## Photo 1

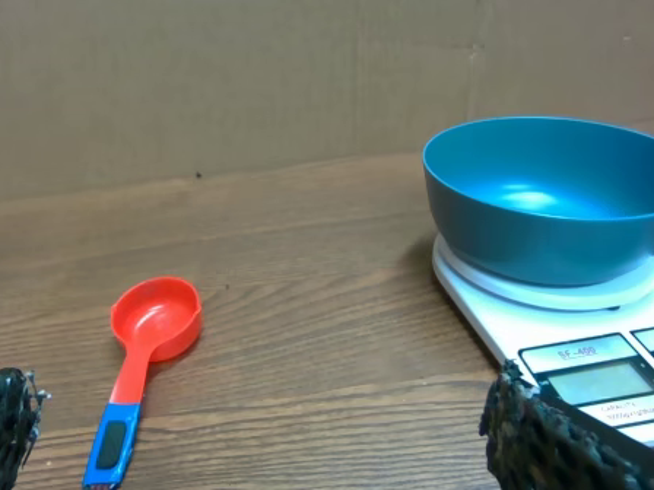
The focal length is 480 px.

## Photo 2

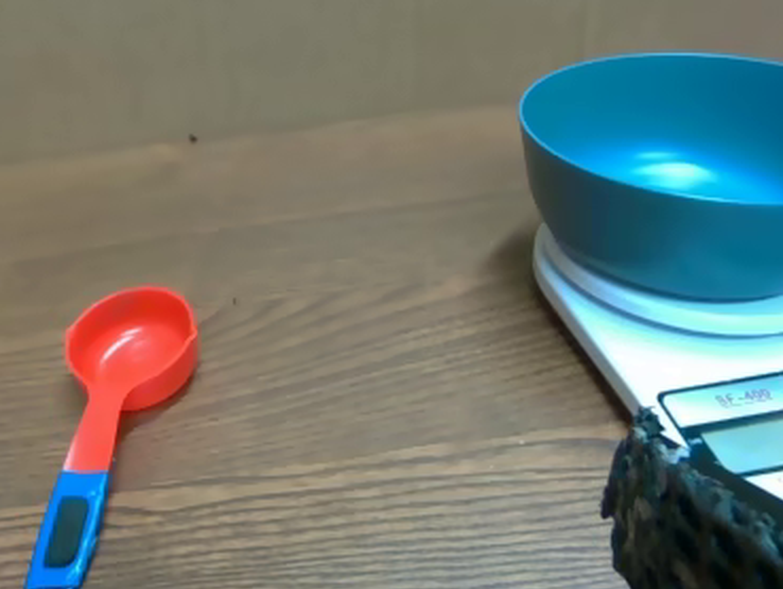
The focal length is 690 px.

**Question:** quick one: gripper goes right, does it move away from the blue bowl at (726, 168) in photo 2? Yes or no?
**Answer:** No.

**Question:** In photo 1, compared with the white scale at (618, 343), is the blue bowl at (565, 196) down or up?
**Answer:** Up.

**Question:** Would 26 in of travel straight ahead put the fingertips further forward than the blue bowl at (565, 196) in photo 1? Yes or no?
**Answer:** Yes.

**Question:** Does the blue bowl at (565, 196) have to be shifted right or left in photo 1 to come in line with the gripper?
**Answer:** Left.

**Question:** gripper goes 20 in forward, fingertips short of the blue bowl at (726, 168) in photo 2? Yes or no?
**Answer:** No.

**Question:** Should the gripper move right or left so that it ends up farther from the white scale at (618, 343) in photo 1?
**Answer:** Left.

